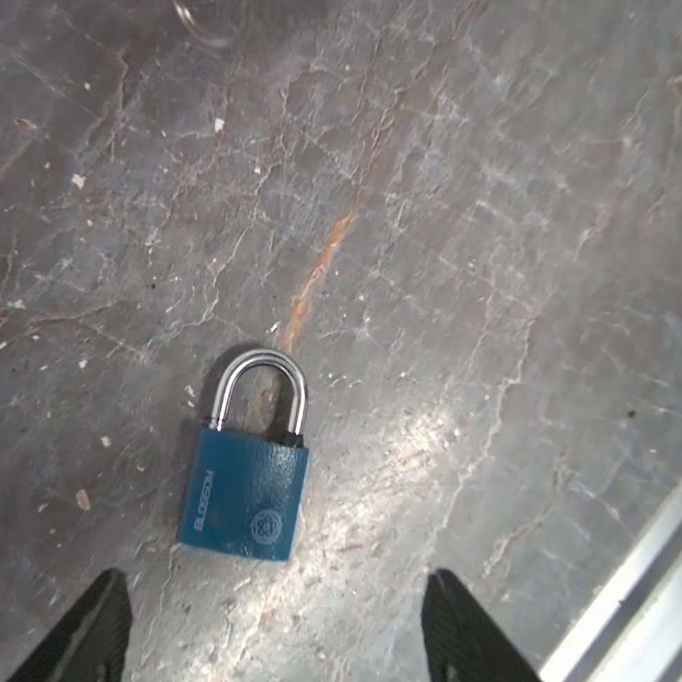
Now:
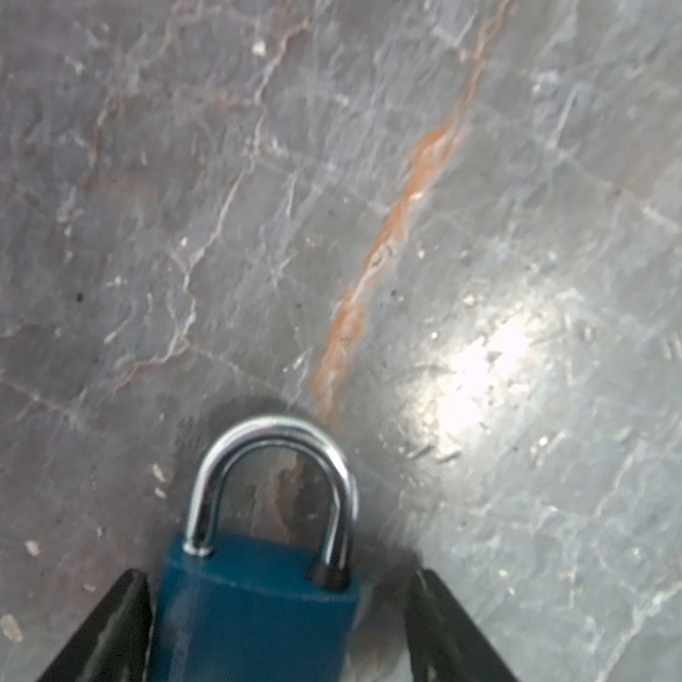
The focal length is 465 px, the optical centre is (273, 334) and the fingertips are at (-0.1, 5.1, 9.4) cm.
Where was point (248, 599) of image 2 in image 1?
[248, 446]
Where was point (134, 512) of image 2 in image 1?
[174, 416]
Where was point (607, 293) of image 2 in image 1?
[427, 297]
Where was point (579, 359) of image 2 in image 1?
[416, 330]
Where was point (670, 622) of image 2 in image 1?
[477, 481]
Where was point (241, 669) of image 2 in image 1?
[244, 486]
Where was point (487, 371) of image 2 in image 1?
[372, 335]
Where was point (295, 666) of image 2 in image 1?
[275, 484]
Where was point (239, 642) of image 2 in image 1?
[243, 470]
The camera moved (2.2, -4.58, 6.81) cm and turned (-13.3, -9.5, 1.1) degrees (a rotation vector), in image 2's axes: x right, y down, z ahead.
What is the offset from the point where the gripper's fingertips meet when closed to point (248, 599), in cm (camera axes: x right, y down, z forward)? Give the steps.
In image 1: (248, 446)
Lens distortion: small
Corrected for the turn = (248, 446) rotated by (13.3, 9.5, -1.1) degrees = (326, 336)
Shift in y = 336 - 599 = -263 px
Pixels from centre = 336 - 334 = 2 px
Depth = (focal length · move down - pixels from centre · move ahead) / shift = (465 · (-4.58) - 2 · 6.81) / (-263) = (-2129.7 - 13.62) / (-263) = -2143.32 / (-263) = 8.1 cm
Right of the camera ≈ -0.4 cm
Down from the camera ≈ 4.4 cm
Offset = (right, down, depth) - fingertips = (-0.4, 4.4, 8.1) - (-0.1, 5.1, 9.4) = (-0.3, -0.7, -1.3) cm
Between the fingers? maybe
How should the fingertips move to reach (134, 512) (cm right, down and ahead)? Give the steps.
In image 1: (174, 416)
Lens distortion: small
Corrected for the turn = (174, 416) rotated by (13.3, 9.5, -1.1) degrees = (254, 307)
Shift in y = 307 - 512 = -205 px
Pixels from centre = 307 - 334 = -27 px
Depth = (focal length · move down - pixels from centre · move ahead) / shift = (465 · (-4.58) - (-27) · 6.81) / (-205) = (-2129.7 - (-183.87)) / (-205) = -1945.83 / (-205) = 9.5 cm
Right of the camera ≈ -2.9 cm
Down from the camera ≈ 3.4 cm
Offset = (right, down, depth) - fingertips = (-2.9, 3.4, 9.5) - (-0.1, 5.1, 9.4) = (-2.8, -1.7, 0.1) cm
Between the fingers? maybe
